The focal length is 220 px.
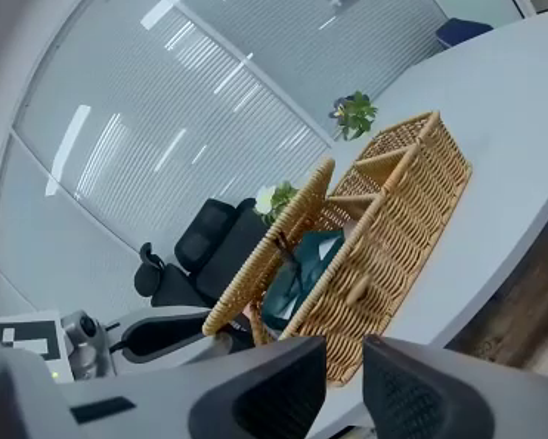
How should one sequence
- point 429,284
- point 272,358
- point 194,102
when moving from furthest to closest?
1. point 194,102
2. point 429,284
3. point 272,358

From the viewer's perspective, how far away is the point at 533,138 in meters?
0.125

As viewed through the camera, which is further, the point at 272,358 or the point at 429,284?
the point at 429,284

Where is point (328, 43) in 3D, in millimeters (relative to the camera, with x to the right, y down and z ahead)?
(211, -869, 921)

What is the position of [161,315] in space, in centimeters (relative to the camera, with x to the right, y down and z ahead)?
(-11.6, 9.2, 21.6)

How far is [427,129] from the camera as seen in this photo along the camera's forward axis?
0.174m

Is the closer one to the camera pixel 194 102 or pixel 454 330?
pixel 454 330

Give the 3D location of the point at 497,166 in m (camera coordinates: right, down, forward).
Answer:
(0.235, -0.063, 0.160)

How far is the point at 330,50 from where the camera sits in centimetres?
93.2

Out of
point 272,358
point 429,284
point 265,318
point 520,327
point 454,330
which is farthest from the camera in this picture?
point 520,327

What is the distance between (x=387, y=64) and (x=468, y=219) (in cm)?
117.8

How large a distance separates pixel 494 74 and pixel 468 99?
87mm

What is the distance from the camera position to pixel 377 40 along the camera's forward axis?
895mm

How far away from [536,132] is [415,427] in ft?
0.979

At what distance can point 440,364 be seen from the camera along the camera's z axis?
0.055 meters

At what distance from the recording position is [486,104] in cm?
22.6

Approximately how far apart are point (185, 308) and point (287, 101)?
1.009 m

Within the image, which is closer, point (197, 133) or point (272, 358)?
point (272, 358)

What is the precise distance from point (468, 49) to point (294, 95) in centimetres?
75.7

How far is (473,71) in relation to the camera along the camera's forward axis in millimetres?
321

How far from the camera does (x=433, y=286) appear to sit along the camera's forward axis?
162 mm

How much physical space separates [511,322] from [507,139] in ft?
2.452

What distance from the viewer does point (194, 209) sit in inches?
45.07
